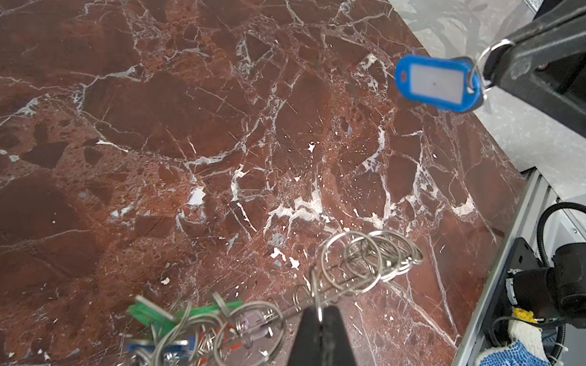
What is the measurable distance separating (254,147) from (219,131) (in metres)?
0.04

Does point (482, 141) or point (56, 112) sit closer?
point (56, 112)

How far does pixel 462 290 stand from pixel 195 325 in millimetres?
359

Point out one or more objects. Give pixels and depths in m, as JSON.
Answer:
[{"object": "blue tag", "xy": [437, 82], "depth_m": 0.135}]

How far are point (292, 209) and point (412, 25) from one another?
562 millimetres

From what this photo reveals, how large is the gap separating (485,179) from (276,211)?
1.399ft

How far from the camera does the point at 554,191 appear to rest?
639 mm

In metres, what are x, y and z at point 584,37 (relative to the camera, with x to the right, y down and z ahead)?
(0.119, -0.055, 0.110)

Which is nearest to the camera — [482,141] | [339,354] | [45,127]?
[339,354]

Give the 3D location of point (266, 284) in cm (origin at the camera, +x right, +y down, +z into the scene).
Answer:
(-2.6, 9.6, 33.5)

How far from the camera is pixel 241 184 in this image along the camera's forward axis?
359 millimetres

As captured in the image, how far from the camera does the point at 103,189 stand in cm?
30.5

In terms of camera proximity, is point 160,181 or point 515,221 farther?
point 515,221

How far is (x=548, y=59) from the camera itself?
0.380 ft

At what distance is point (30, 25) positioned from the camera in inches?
12.75

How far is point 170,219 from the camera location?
0.32m

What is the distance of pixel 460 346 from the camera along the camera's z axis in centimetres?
40.6

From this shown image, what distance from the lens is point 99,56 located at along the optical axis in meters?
0.34
